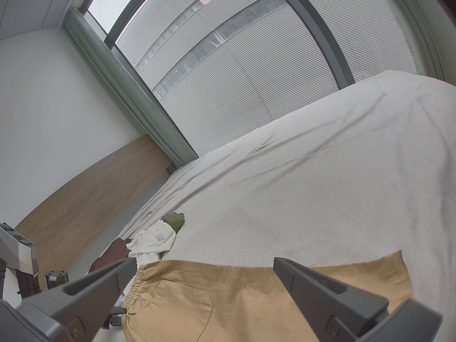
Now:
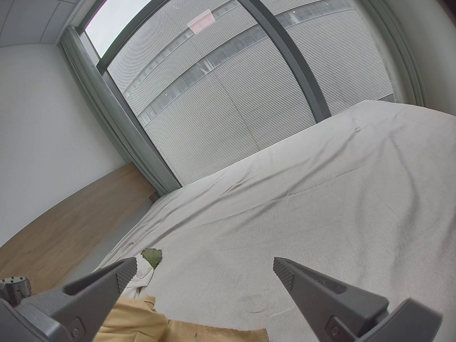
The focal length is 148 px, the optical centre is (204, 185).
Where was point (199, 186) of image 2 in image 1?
[218, 153]
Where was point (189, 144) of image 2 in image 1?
[205, 112]
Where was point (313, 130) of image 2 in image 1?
[337, 95]
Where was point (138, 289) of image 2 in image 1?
[160, 254]
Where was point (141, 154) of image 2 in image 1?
[156, 125]
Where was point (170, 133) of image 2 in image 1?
[185, 102]
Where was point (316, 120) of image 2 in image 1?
[340, 87]
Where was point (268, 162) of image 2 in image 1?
[294, 125]
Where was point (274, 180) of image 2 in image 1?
[303, 138]
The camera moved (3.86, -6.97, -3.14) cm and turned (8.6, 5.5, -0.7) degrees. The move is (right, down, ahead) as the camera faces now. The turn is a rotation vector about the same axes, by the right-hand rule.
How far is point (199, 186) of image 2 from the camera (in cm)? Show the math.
In image 1: (218, 153)
Lens distortion: small
With the camera's turn undone = (218, 153) rotated by (-8.6, -5.5, 0.7) degrees = (204, 176)
Shift in y = 176 − 186 = -10 px
Pixels from centre = 176 − 185 = -9 px
Depth = (focal length × move down − pixels from centre × move ahead) ÷ shift = (148 × (-6.97) − (-9) × (-3.14)) ÷ (-10) = (-1031.56 − 28.26) ÷ (-10) = -1059.82 ÷ (-10) = 106.0 cm
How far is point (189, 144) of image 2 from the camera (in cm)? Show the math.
In image 1: (205, 112)
Lens distortion: small
With the camera's turn undone = (205, 112) rotated by (-8.6, -5.5, 0.7) degrees = (192, 138)
Shift in y = 138 − 144 = -6 px, too small to triangulate
Depth ≈ 128.9 cm
